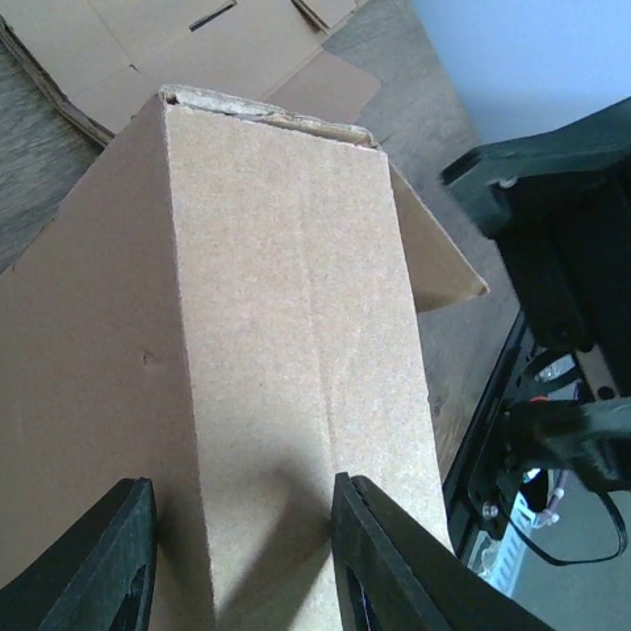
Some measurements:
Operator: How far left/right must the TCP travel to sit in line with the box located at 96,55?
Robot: Left 8.2 centimeters.
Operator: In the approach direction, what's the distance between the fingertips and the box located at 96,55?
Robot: 25.2 centimeters.
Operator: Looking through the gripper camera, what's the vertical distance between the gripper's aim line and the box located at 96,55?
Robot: Up 8.5 centimeters.
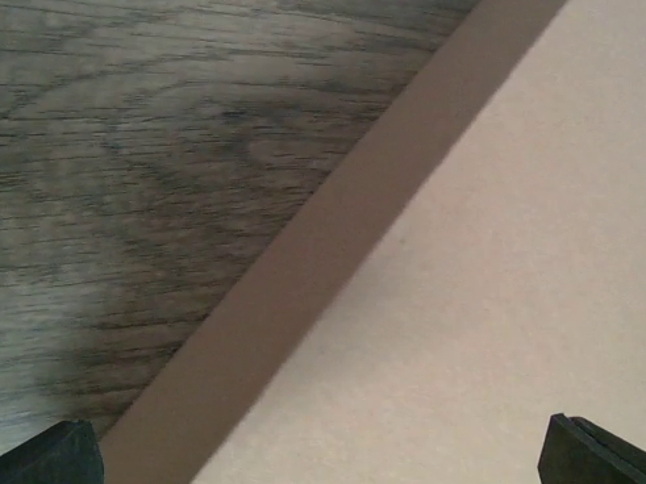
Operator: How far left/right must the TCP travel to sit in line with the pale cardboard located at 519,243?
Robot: Right 6.1 centimeters.
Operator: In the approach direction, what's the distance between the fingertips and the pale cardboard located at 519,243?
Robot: 7.3 centimeters.
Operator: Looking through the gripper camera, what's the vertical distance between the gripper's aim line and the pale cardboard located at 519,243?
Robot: Up 1.0 centimeters.
